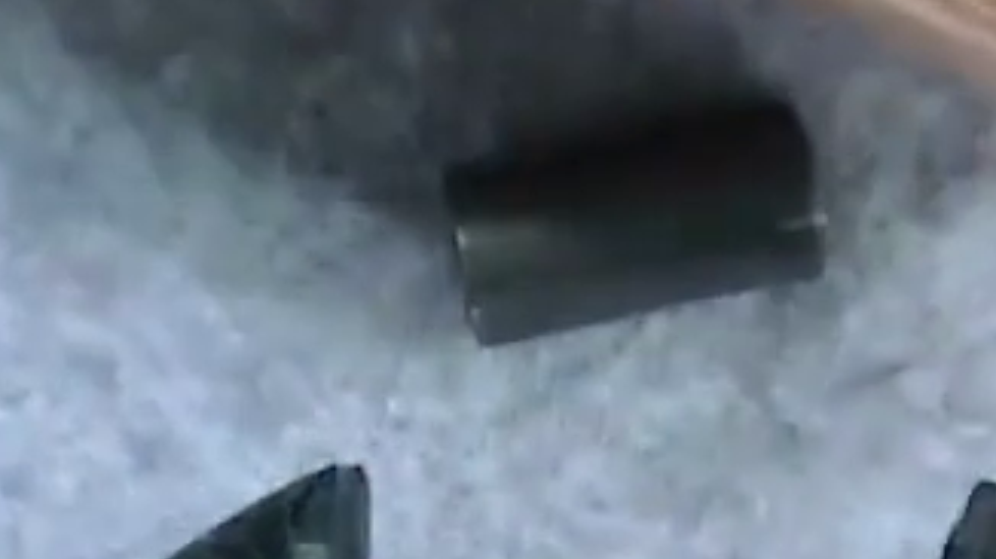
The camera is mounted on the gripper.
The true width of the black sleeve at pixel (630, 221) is two centimetres.
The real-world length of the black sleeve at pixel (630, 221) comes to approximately three centimetres.
